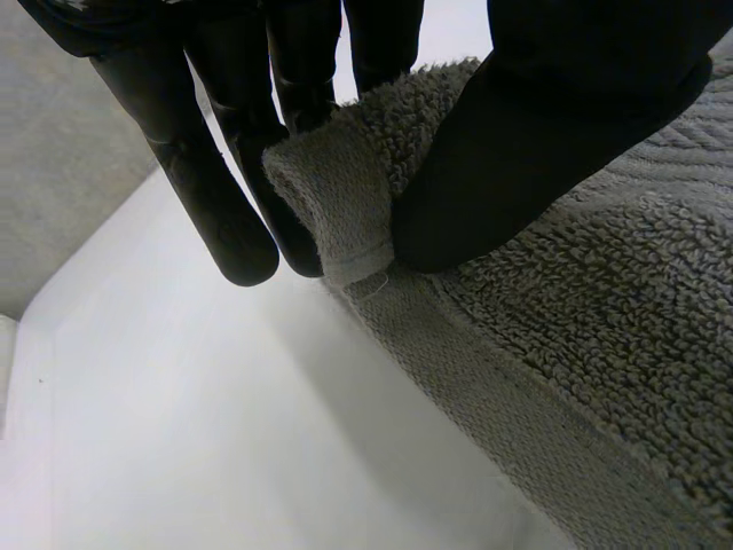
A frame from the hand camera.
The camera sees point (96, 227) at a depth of 55.7 cm.
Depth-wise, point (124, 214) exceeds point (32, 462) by 21.4 cm.
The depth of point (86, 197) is 54.1 cm.
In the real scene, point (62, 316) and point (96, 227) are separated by 14.9 cm, point to point.
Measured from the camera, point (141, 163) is 55.6 cm away.
